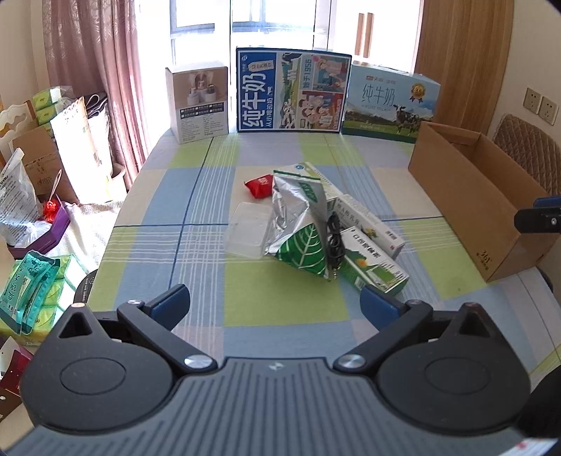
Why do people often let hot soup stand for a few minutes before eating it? They let it cool so that it doesn't burn their mouth.
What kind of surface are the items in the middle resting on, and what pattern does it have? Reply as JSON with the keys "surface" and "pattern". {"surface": "table", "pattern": "checked"}
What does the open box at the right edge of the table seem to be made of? It seems to be made of brown cardboard.
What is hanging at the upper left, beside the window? A pinkish curtain
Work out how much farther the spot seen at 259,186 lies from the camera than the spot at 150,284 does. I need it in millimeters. approx. 131 mm
